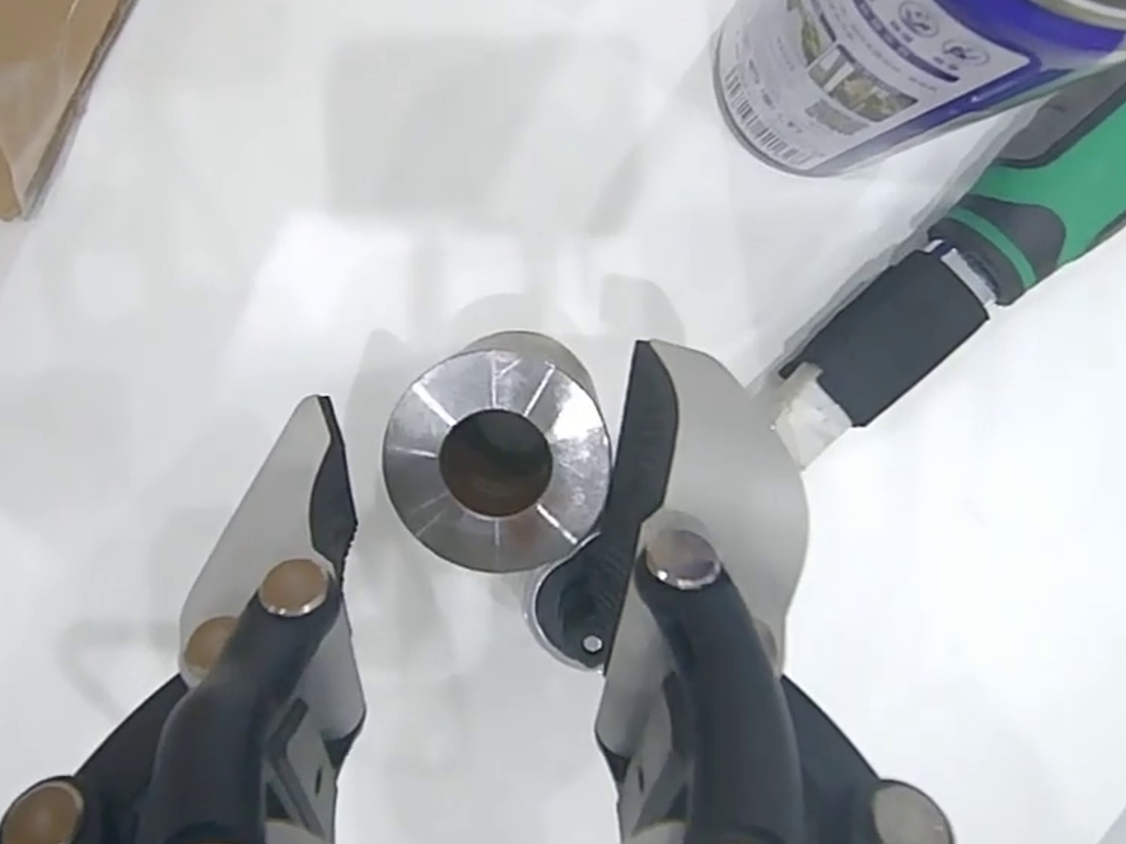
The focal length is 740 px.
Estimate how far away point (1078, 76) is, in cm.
7.6
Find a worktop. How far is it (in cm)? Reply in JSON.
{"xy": [165, 330], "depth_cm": 17.4}
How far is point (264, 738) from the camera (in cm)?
7.0
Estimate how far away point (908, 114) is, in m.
0.097
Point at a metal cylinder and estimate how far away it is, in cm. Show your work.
Pixel: (494, 466)
Edge pixels: (448, 357), (552, 564)
Span in the image = √((552 - 448)² + (564 - 357)²) = 232 px
True span ≈ 3.7 cm
Depth = focal length · true span / span in the image = 740 · 3.7 / 232 = 11.8 cm
